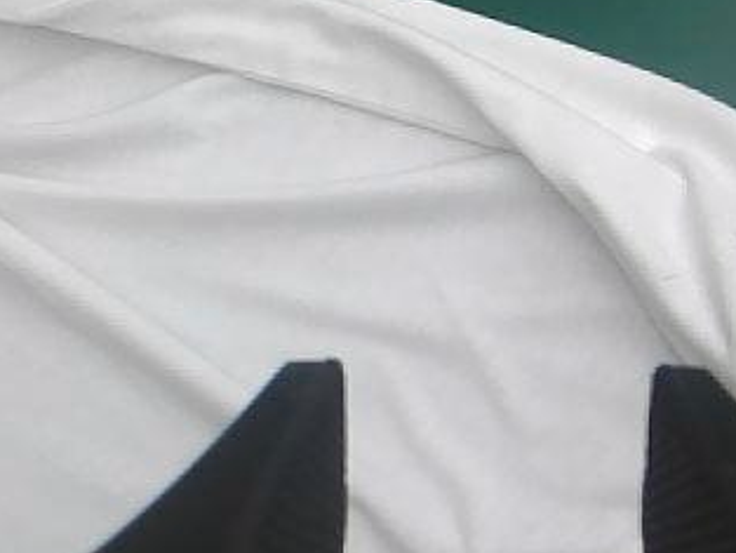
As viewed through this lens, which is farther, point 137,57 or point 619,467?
point 137,57

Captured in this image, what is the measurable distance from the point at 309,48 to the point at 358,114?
3.6 cm

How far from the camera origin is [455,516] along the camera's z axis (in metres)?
0.418

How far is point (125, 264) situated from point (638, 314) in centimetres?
20.7

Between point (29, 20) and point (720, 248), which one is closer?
point (720, 248)

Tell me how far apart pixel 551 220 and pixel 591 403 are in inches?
2.68

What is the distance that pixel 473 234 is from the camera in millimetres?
436

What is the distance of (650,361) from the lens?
40.5 centimetres

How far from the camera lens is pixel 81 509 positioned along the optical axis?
46.1 centimetres

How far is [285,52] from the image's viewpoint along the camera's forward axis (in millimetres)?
475

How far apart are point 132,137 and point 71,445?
0.407ft

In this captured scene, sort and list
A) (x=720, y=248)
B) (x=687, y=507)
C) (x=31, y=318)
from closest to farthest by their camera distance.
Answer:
(x=687, y=507) < (x=720, y=248) < (x=31, y=318)

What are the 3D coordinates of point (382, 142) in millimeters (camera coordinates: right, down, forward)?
(5, -53, 457)

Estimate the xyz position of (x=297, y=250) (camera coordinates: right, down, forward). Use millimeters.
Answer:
(-27, -10, 459)

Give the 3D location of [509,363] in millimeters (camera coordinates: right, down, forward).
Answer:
(51, 31, 421)

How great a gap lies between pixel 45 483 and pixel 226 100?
0.533 ft

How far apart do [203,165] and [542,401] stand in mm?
170

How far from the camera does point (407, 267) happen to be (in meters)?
0.442

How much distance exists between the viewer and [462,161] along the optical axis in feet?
1.455

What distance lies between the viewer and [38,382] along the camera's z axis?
48.0 cm

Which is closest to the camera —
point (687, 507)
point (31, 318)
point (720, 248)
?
point (687, 507)

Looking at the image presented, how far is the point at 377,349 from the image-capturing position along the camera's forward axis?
440 mm

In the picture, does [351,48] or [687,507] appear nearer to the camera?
[687,507]
